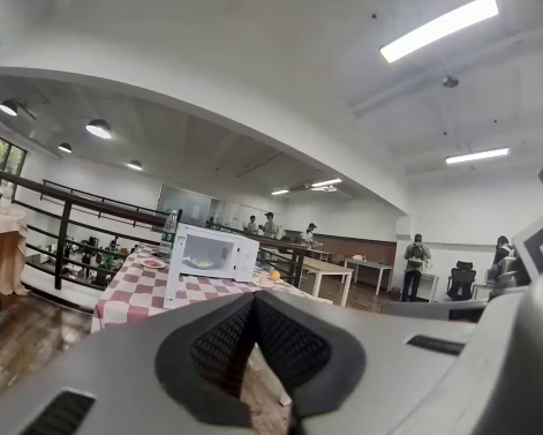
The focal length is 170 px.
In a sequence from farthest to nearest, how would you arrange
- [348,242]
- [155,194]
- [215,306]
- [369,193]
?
[348,242] > [155,194] > [369,193] > [215,306]

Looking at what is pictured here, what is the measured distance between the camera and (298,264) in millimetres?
2184

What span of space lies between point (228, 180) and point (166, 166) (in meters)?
1.877

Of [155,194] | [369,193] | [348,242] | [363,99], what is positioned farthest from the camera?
[348,242]

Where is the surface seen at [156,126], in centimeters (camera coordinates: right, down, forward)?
(-258.9, -208.7, 312.7)

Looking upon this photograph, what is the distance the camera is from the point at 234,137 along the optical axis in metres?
3.551

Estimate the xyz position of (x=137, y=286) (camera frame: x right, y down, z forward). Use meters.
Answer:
(-0.484, 0.267, 0.510)

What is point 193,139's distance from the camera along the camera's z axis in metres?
3.668

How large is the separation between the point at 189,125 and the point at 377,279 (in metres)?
6.151

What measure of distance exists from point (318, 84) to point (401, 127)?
177.0 centimetres

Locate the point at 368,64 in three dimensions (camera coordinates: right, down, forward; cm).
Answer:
(138.1, -201.3, 172.5)

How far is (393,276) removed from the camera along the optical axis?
416.5cm

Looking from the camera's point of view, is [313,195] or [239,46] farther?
[313,195]

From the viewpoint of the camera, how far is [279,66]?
1.865 metres

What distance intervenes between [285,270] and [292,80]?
257.7 cm

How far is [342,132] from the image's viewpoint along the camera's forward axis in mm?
2538

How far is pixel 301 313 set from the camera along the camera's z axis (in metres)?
0.080

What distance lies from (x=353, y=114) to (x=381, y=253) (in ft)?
12.585

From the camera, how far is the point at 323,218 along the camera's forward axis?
591.3 cm

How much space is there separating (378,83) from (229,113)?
2.245 meters

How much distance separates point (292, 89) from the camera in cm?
200.0

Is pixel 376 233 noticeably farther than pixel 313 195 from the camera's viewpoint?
No
